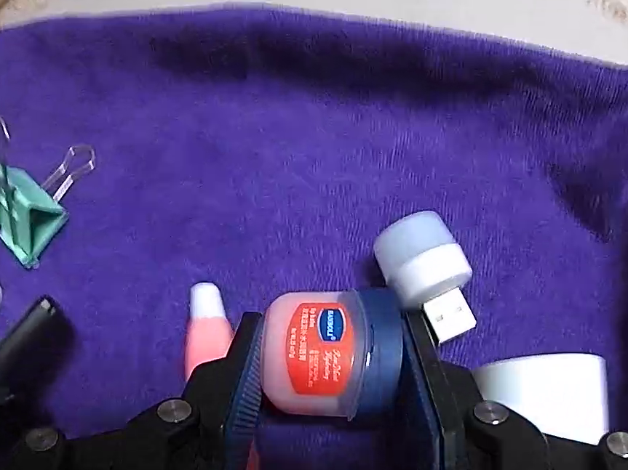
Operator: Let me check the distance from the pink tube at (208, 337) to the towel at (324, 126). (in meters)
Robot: 0.090
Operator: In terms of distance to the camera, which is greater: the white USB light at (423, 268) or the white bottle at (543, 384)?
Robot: white USB light
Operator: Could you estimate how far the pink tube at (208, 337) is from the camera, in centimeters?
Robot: 12.0
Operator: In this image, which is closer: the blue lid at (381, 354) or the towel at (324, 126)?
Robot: blue lid
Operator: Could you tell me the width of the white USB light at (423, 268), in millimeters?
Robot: 21
